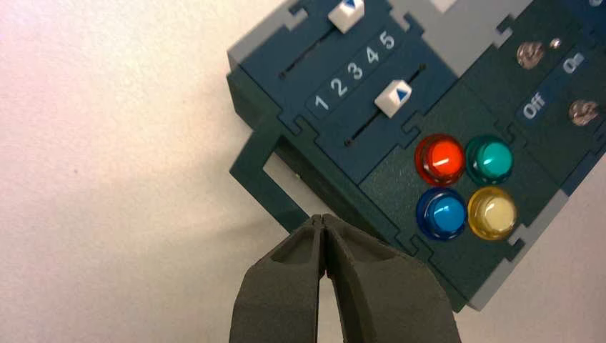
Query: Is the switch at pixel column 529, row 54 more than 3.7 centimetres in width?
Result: No
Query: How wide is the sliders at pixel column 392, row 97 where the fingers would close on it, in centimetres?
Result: 1.4 centimetres
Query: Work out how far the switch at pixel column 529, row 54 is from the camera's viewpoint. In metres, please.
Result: 0.207 metres
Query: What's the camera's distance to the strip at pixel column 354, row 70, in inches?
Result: 7.5 inches
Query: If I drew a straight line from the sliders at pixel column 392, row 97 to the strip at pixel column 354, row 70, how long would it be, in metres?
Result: 0.031 metres
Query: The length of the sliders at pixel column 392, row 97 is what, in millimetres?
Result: 21 millimetres
